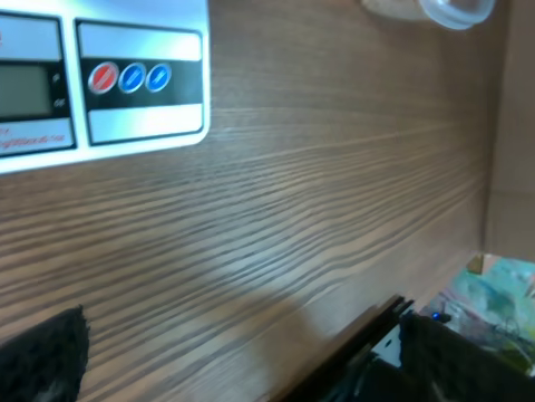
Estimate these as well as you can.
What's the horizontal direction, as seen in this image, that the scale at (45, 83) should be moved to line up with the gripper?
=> right
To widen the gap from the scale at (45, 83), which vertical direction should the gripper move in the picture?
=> down
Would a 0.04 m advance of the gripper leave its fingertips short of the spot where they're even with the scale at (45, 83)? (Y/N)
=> Y
